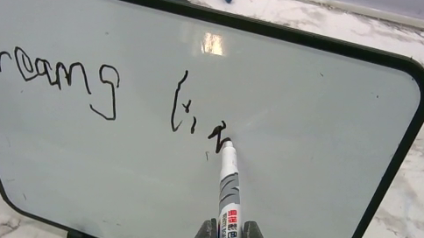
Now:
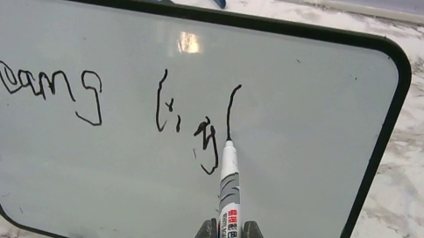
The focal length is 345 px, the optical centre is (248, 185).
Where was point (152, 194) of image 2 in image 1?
[163, 190]
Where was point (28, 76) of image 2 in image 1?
[45, 65]
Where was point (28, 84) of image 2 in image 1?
[44, 73]
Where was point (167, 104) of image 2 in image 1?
[184, 105]
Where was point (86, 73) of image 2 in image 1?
[104, 67]
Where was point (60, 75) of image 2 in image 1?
[78, 67]
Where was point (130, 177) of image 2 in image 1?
[142, 172]
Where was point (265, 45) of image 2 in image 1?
[291, 50]
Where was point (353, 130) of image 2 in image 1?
[370, 137]
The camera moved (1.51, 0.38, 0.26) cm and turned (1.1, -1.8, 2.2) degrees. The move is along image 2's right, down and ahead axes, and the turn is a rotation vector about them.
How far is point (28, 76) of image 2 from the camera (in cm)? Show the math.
Same point in image 1: (45, 65)
Lens distortion: small
With the camera's turn undone = (45, 65) rotated by (-1.1, 1.8, -2.2) degrees = (56, 82)
Shift in x = 56 − 28 = 28 px
Pixels from centre = 56 − 248 = -192 px
Depth = (focal length × move right − pixels from centre × move ahead) ÷ shift = (345 × 1.51 − (-192) × 0.26) ÷ 28 = (520.95 − (-49.92)) ÷ 28 = 570.87 ÷ 28 = 20.4 cm
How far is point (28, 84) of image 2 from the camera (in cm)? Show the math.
Same point in image 1: (44, 73)
Lens distortion: small
With the camera's turn undone = (44, 73) rotated by (-1.1, 1.8, -2.2) degrees = (56, 90)
Shift in x = 56 − 28 = 28 px
Pixels from centre = 56 − 248 = -192 px
Depth = (focal length × move right − pixels from centre × move ahead) ÷ shift = (345 × 1.51 − (-192) × 0.26) ÷ 28 = (520.95 − (-49.92)) ÷ 28 = 570.87 ÷ 28 = 20.4 cm
